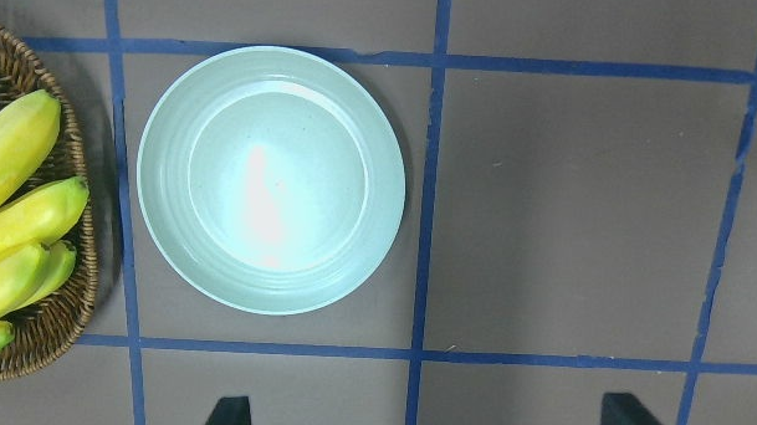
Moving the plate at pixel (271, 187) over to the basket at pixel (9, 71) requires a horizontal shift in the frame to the left.
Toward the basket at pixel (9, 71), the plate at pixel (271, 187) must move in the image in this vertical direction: up.
